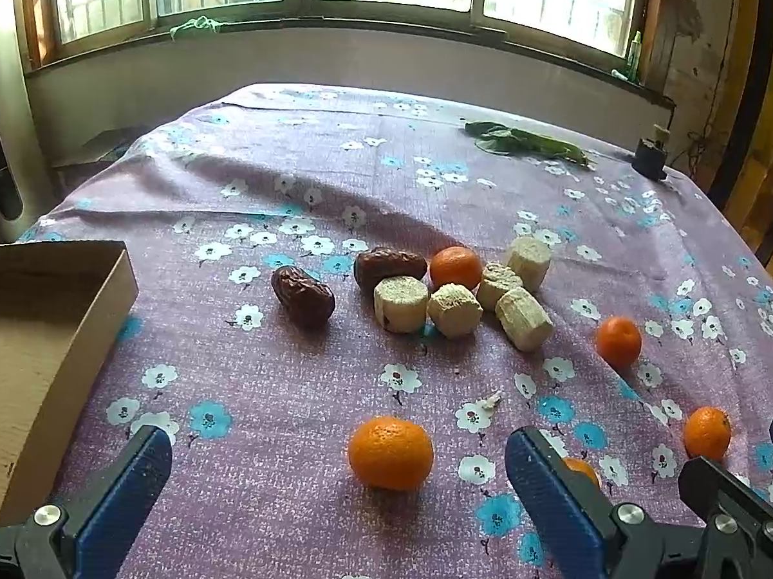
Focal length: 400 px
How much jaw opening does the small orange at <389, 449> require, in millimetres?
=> 35 mm
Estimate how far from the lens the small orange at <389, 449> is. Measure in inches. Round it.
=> 6 in
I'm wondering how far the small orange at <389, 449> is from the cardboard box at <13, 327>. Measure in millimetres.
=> 261 mm
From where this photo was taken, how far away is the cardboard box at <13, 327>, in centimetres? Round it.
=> 21 cm
